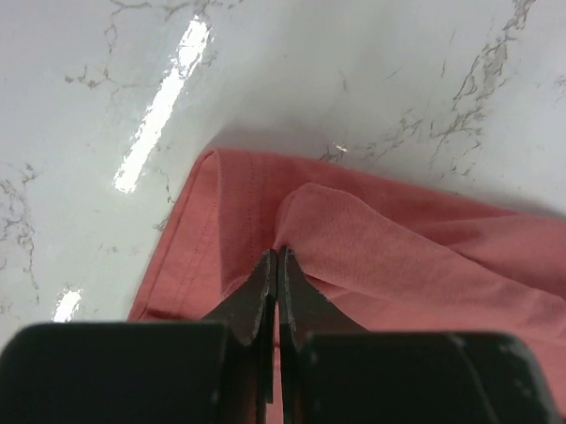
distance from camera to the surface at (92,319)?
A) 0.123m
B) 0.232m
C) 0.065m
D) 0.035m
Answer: B
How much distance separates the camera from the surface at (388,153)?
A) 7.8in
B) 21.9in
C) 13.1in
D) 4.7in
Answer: A
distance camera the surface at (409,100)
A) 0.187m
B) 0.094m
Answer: A
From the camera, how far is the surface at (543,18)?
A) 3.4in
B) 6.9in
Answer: B
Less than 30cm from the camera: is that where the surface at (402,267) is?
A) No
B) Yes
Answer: B
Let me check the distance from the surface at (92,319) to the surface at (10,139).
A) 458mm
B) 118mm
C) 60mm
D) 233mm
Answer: B
